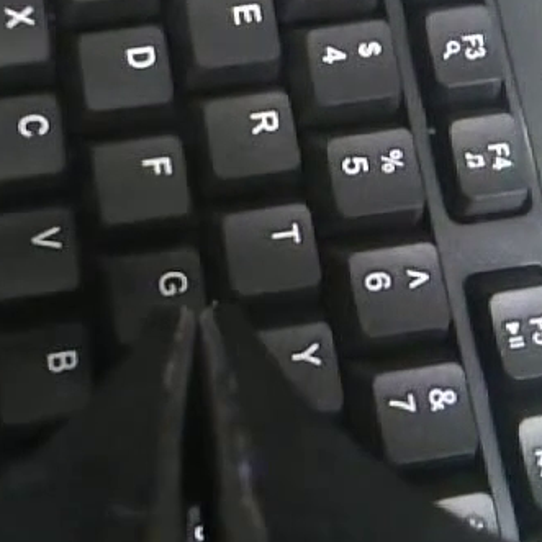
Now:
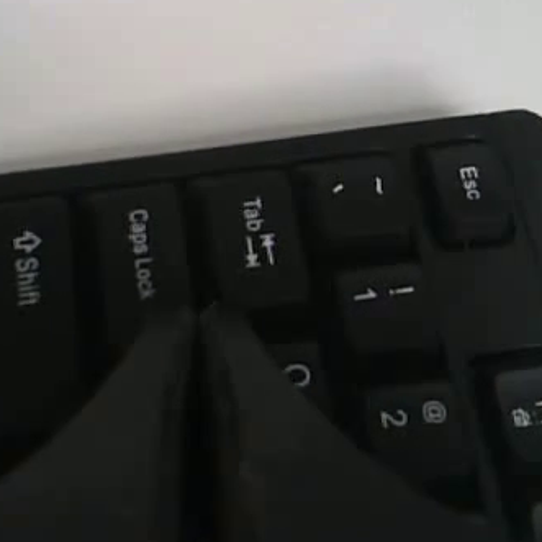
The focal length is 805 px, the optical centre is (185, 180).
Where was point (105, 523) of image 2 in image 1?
on the gripper
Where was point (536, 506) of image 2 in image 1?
out of view
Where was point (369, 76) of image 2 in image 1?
out of view
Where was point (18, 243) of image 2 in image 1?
out of view
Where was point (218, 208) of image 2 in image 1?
out of view
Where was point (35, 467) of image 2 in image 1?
on the gripper
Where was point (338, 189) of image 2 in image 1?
out of view
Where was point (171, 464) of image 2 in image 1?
on the gripper
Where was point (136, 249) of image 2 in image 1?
out of view
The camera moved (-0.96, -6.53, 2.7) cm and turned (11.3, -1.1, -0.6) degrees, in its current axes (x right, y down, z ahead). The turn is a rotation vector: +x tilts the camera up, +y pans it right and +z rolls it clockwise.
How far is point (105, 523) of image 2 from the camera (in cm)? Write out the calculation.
Match in image 1: it moves with the camera, so can't triangulate
Estimated depth: about 6.1 cm
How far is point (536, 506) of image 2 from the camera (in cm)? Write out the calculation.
Match in image 1: out of view, so can't triangulate
Estimated depth: about 12.0 cm
